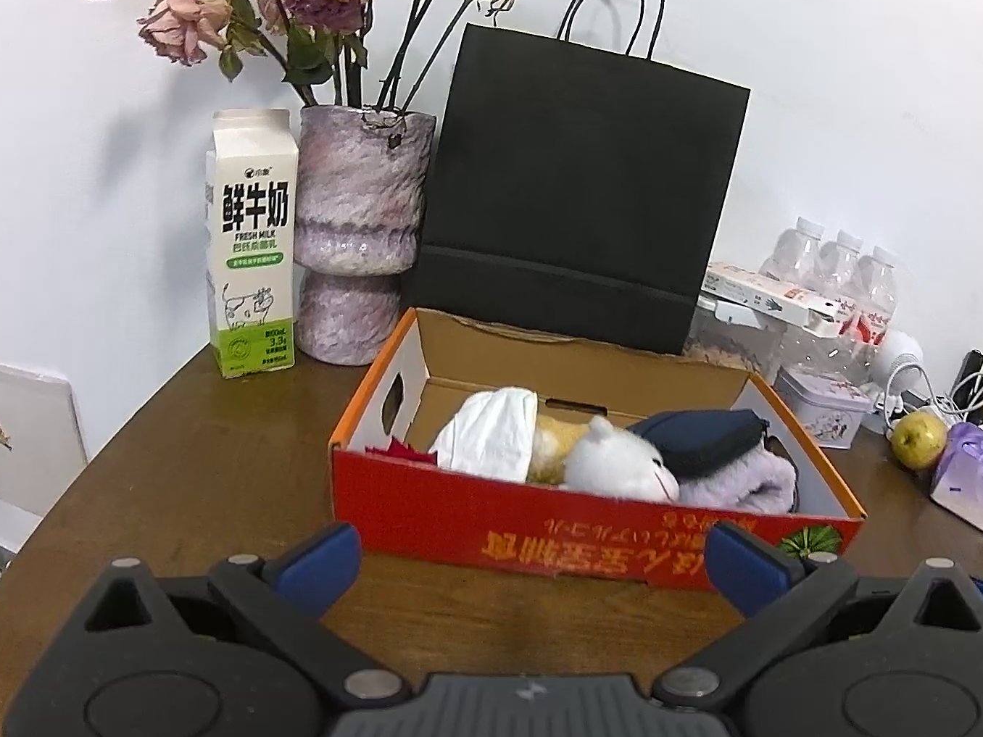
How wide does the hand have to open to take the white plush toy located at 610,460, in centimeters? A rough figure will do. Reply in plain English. The span of the white plush toy located at 610,460 from edge to edge is 4 centimeters.
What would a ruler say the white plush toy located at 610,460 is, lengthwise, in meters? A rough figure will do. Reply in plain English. In the real world, the longest dimension of the white plush toy located at 610,460 is about 0.05 meters.
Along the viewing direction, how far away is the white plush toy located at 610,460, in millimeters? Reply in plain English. Seen from the camera, the white plush toy located at 610,460 lies at a depth of 279 millimeters.
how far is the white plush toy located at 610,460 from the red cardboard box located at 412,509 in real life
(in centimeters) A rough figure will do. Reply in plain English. The red cardboard box located at 412,509 and the white plush toy located at 610,460 sit about 11 centimeters from each other.
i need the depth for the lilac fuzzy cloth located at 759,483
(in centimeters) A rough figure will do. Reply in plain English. The depth of the lilac fuzzy cloth located at 759,483 is 32 centimeters.
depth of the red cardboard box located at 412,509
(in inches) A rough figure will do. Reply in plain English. From the lens, the red cardboard box located at 412,509 is about 11 inches away.
